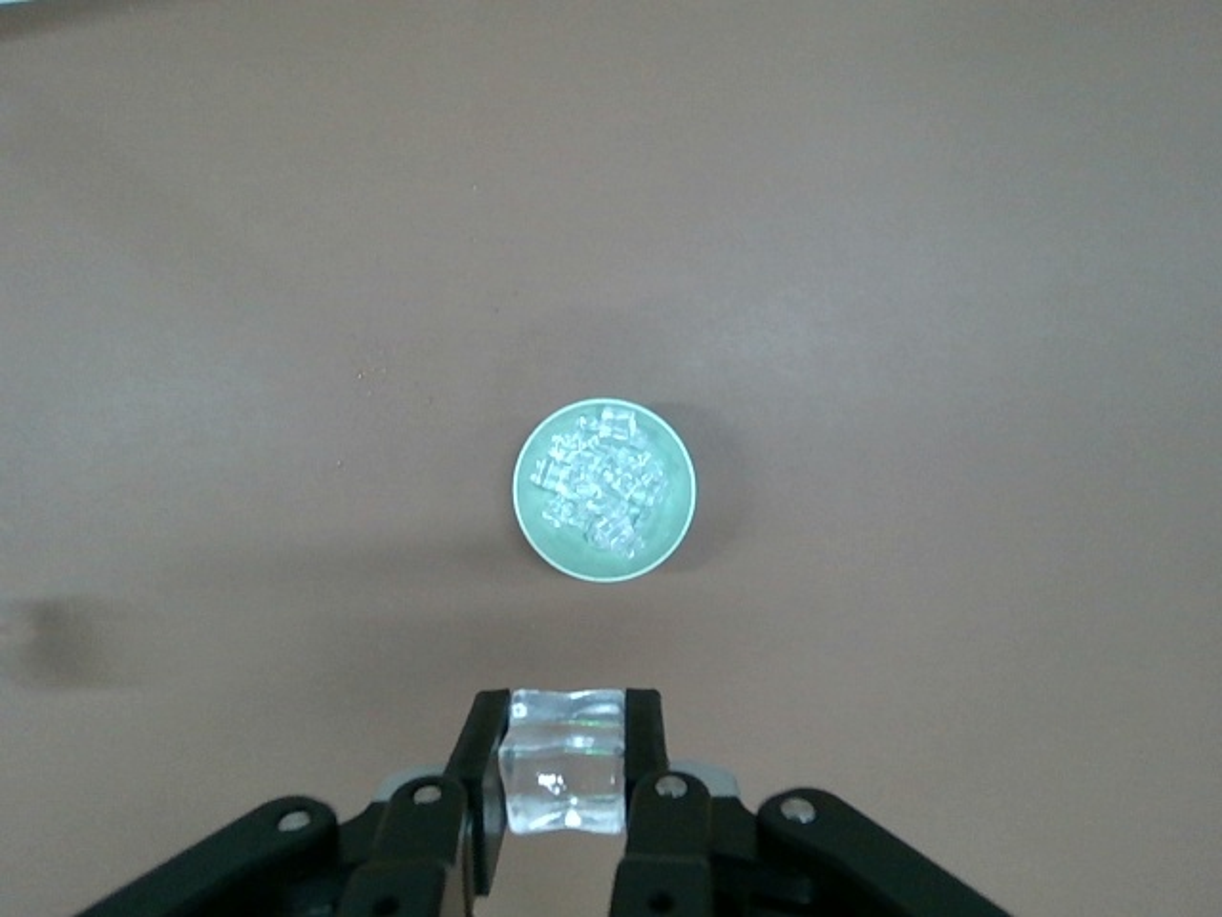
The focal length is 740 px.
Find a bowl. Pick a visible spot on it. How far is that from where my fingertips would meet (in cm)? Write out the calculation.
Where the fingertips would meet: pixel (566, 730), depth ≈ 16.4 cm
Bowl: pixel (606, 490), depth ≈ 56.7 cm
Forward = object depth − fingertip depth = 56.7 − 16.4 = 40.3 cm
Right of the fingertips ≈ 0.4 cm
Down from the fingertips ≈ -3.8 cm
Distance = √(forward² + right² + down²) = √(40.3² + 0.4² + (-3.8)²) = 40.5 cm
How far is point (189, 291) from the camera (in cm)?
61.2
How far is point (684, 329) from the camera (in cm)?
58.0
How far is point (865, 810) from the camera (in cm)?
59.5
